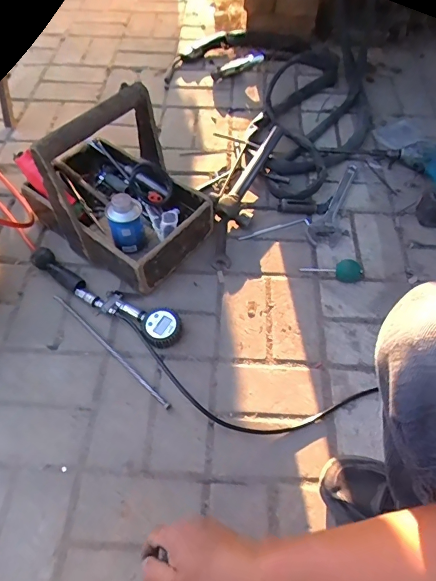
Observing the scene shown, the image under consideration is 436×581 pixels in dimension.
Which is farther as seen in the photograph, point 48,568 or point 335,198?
point 335,198

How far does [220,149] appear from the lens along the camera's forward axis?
1.044 meters

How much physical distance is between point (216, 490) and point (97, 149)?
2.383 feet

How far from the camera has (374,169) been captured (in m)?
0.977

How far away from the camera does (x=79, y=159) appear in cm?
90.3

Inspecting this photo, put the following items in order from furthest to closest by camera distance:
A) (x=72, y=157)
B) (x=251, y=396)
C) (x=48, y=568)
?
1. (x=72, y=157)
2. (x=251, y=396)
3. (x=48, y=568)

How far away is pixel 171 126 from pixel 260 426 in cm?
83.7

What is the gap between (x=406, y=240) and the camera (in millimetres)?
890

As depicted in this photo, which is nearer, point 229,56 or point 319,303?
point 319,303

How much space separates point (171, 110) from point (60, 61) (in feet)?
1.416

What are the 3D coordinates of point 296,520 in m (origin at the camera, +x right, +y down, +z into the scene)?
(0.115, 0.338, 0.602)

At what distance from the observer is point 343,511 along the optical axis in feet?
1.905

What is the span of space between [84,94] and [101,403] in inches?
36.03

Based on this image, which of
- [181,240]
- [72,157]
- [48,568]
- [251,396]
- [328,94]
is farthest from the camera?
[328,94]

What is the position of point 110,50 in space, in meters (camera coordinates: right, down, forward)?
(-0.340, -0.761, 1.298)

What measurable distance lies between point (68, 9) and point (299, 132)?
1.022 metres

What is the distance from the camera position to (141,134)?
817 mm

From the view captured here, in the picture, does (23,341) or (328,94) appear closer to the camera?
(23,341)

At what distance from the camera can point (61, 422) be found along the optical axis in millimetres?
672

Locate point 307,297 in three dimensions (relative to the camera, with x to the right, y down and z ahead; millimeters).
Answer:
(178, 14, 813)

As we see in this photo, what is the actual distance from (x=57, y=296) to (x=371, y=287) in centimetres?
62.3

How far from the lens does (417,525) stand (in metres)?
0.316

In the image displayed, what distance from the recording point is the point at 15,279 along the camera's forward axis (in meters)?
0.828
